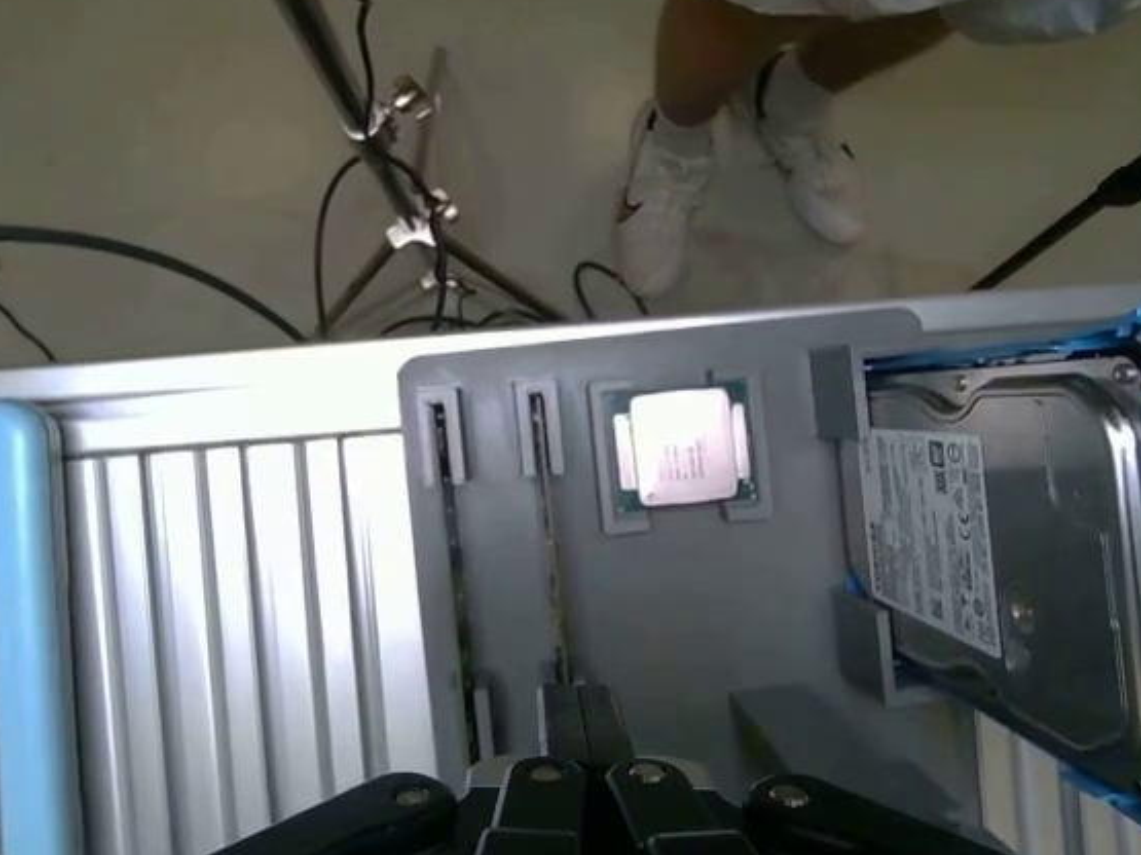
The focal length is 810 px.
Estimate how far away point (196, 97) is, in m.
1.158
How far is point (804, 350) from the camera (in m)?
0.317
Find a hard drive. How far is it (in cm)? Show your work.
Pixel: (1008, 477)
Opposite edges: (995, 366), (1021, 731)
Span in the image = √((1021 - 995)² + (731 - 366)²) = 366 px
Real span ≈ 9.8 cm
Distance = focal length × real span / span in the image = 810 × 9.8 / 366 = 21.7 cm
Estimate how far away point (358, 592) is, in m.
0.321
